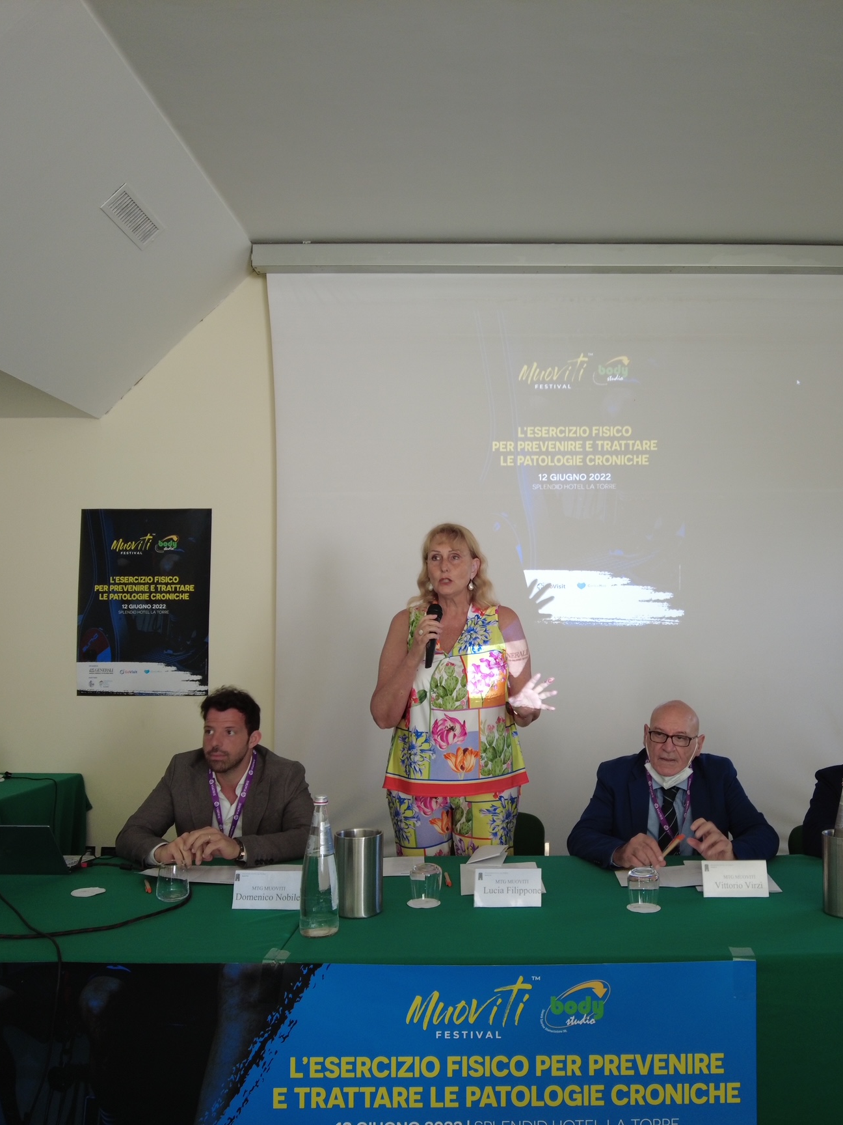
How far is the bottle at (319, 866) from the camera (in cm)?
195.0
